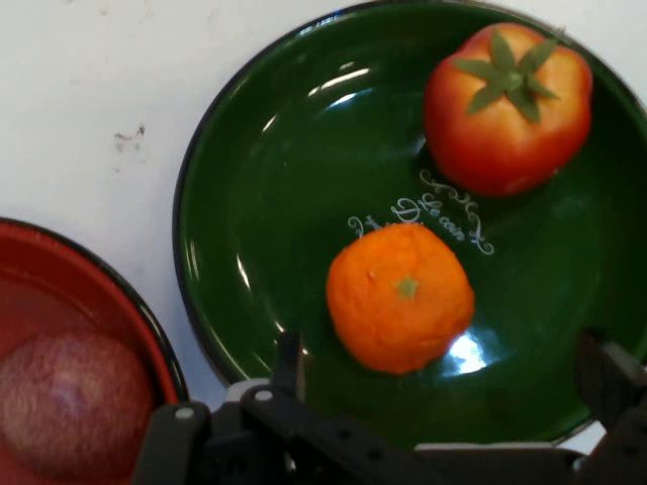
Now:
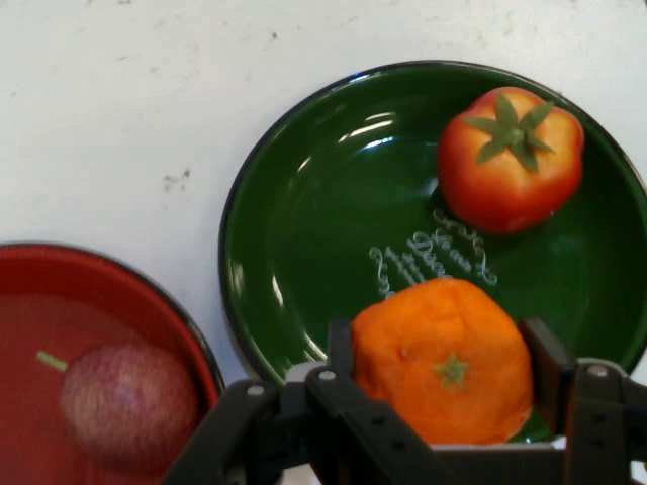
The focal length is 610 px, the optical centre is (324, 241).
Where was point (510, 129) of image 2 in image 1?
[506, 73]
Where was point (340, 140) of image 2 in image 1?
[311, 93]
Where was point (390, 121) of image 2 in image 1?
[369, 69]
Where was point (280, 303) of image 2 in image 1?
[246, 286]
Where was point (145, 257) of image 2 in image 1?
[93, 232]
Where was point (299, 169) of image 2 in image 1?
[265, 127]
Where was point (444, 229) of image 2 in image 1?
[432, 193]
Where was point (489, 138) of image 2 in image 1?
[483, 84]
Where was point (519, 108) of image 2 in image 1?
[517, 48]
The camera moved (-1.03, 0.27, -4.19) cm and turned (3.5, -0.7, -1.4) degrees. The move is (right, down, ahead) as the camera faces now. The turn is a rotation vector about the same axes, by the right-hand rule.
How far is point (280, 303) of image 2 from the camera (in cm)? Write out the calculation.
Match in image 1: (246, 286)
Lens distortion: small
Without the rotation = (246, 286) rotated by (-3.5, 0.7, 1.4) degrees = (252, 322)
Parallax in x = 252 − 280 = -28 px
Pixels from centre = 252 − 324 = -72 px
Depth = (focal length × move right − pixels from centre × move ahead) ÷ parallax = (610 × (-1.03) − (-72) × (-4.19)) ÷ (-28) = (-628.3 − 301.68) ÷ (-28) = -929.98 ÷ (-28) = 33.2 cm
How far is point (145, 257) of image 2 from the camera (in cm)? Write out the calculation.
Match in image 1: (93, 232)
Lens distortion: small
Without the rotation = (93, 232) rotated by (-3.5, 0.7, 1.4) degrees = (101, 264)
Parallax in x = 101 − 145 = -44 px
Pixels from centre = 101 − 324 = -223 px
Depth = (focal length × move right − pixels from centre × move ahead) ÷ parallax = (610 × (-1.03) − (-223) × (-4.19)) ÷ (-44) = (-628.3 − 934.37) ÷ (-44) = -1562.67 ÷ (-44) = 35.5 cm
